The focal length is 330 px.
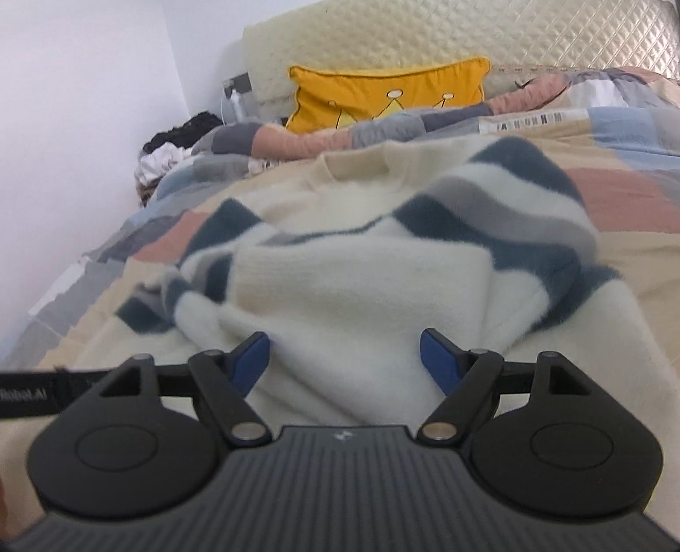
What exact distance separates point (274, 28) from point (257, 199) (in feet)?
3.273

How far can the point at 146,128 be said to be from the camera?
1.158 metres

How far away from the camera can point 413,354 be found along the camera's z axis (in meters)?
0.147

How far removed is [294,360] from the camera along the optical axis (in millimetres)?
159

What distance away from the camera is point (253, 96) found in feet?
3.880

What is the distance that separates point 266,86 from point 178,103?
57.8cm

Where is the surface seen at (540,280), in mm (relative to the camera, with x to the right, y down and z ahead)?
(117, 4, 163)

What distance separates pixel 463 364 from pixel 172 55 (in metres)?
1.827

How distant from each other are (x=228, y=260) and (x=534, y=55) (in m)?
1.112

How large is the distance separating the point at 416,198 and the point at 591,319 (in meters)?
0.162

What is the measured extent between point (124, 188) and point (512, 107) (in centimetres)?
138.5

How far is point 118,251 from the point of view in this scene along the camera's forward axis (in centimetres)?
51.2

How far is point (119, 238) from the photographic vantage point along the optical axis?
1.986 feet

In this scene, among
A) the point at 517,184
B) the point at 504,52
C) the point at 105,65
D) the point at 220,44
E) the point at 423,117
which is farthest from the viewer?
the point at 220,44

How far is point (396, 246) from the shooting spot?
0.169 meters

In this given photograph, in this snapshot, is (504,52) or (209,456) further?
(504,52)

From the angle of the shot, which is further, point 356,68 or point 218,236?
point 356,68

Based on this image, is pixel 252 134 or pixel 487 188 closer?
pixel 487 188

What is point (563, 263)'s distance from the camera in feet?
0.537

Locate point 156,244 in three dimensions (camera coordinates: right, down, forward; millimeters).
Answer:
(-316, -51, 492)

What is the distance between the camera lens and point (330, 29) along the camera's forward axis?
0.906 metres

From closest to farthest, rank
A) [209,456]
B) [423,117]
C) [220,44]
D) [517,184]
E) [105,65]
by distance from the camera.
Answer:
[209,456] → [517,184] → [423,117] → [105,65] → [220,44]

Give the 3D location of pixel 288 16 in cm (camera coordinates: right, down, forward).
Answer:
(-20.6, -97.8, 92.4)
